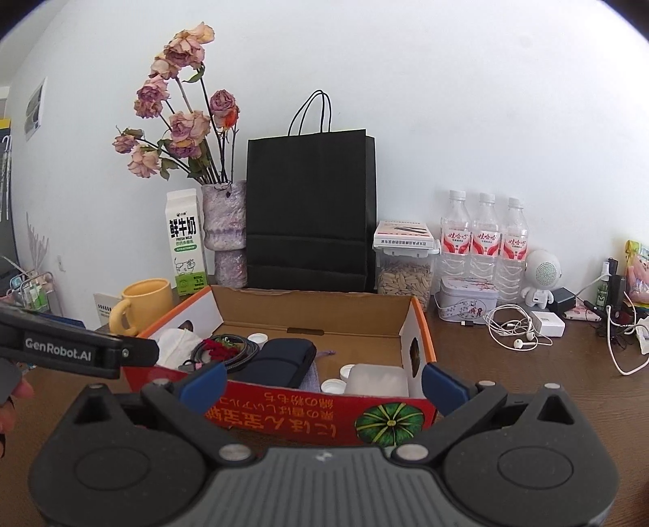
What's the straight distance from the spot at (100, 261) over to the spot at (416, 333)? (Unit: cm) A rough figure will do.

126 cm

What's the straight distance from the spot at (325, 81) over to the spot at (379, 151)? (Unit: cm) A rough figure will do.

21 cm

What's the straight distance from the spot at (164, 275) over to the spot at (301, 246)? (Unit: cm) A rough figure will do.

57 cm

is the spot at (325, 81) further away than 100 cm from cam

No

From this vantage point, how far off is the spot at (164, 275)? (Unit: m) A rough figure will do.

0.89 m

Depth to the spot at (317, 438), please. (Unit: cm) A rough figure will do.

26 cm

